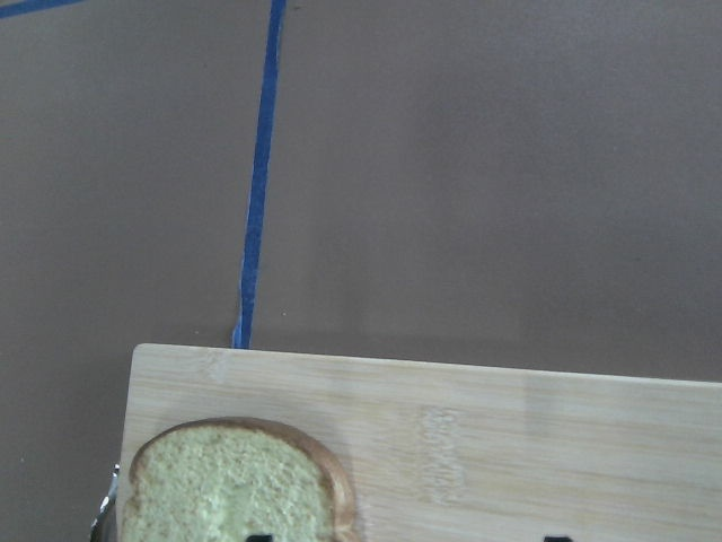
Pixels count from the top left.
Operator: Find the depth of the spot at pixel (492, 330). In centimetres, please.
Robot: I'd estimate 23.3 cm.
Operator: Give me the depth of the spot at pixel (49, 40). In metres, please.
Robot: 0.361 m or so.
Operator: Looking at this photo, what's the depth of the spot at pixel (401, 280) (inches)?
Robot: Roughly 9.9 in.
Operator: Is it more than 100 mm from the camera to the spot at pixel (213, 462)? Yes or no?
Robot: Yes.
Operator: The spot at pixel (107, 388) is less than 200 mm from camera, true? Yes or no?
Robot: No.
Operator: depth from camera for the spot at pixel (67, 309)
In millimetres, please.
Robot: 318 mm.
